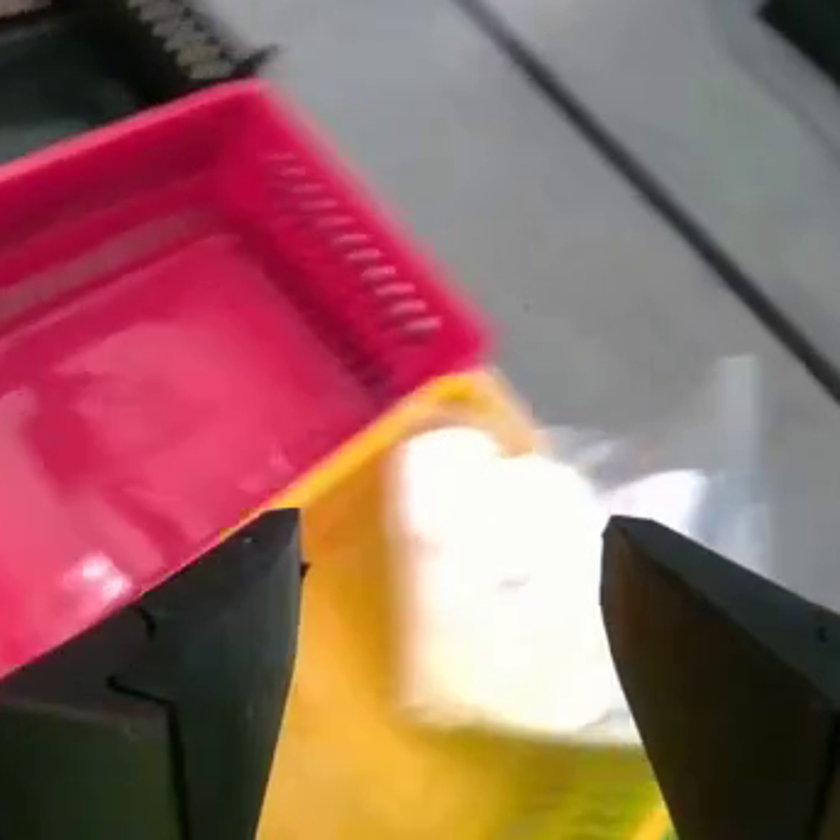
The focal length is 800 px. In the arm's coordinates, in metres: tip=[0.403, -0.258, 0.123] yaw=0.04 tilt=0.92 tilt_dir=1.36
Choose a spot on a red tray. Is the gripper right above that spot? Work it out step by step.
Red tray: at (84, 350)
Where the gripper would land: (268, 698)
Error right in the image: about -0.065 m
Error up in the image: about 0.098 m
Image right, in the arm's axes = (cos(yaw), sin(yaw)) = (cos(0.04), sin(0.04)) = (0.999, 0.040)
Image up, in the arm's axes = (-sin(yaw), cos(yaw)) = (-0.040, 0.999)
Move = error right * image right + error up * image up = -0.065 * (0.999, 0.040) + 0.098 * (-0.040, 0.999) = (-0.069, 0.095) m
New position = tip + move = (0.403, -0.258) + (-0.069, 0.095) = (0.334, -0.163) m
Length of the move = sqrt((-0.069)^2 + 0.095^2) = 0.117 m
Lined up (within 0.02 m)? 0.117 >= 0.02, so no
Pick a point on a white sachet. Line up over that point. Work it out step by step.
White sachet: at (504, 570)
Where the gripper would land: (268, 698)
Error right in the image: about 0.041 m
Error up in the image: about 0.019 m
Image right, in the arm's axes = (cos(yaw), sin(yaw)) = (cos(0.04), sin(0.04)) = (0.999, 0.040)
Image up, in the arm's axes = (-sin(yaw), cos(yaw)) = (-0.040, 0.999)
Move = error right * image right + error up * image up = 0.041 * (0.999, 0.040) + 0.019 * (-0.040, 0.999) = (0.040, 0.021) m
New position = tip + move = (0.403, -0.258) + (0.040, 0.021) = (0.443, -0.237) m
Length of the move = sqrt(0.040^2 + 0.021^2) = 0.045 m
Lined up to begin with (within 0.02 m)? 0.045 >= 0.02, so no
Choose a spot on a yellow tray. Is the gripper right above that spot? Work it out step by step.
Yellow tray: at (325, 743)
Where the gripper would land: (268, 698)
Error right in the image: about 0.017 m
Error up in the image: about -0.011 m
Image right, in the arm's axes = (cos(yaw), sin(yaw)) = (cos(0.04), sin(0.04)) = (0.999, 0.040)
Image up, in the arm's axes = (-sin(yaw), cos(yaw)) = (-0.040, 0.999)
Move = error right * image right + error up * image up = 0.017 * (0.999, 0.040) + (-0.011) * (-0.040, 0.999) = (0.017, -0.010) m
New position = tip + move = (0.403, -0.258) + (0.017, -0.010) = (0.420, -0.268) m
Length of the move = sqrt(0.017^2 + (-0.010)^2) = 0.01972 m
Lined up (within 0.02 m)? 0.01972 < 0.02, so yes
